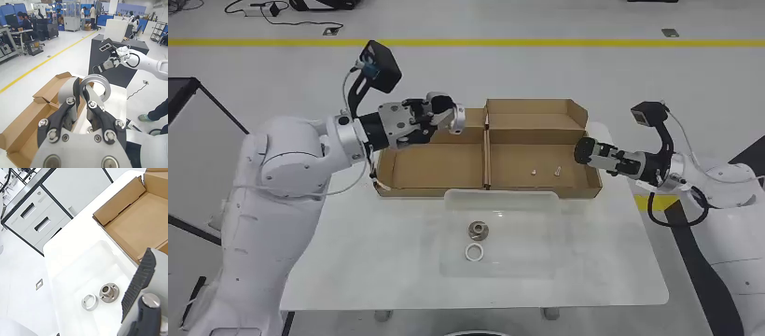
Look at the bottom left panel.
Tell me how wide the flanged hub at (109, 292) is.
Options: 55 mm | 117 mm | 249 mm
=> 55 mm
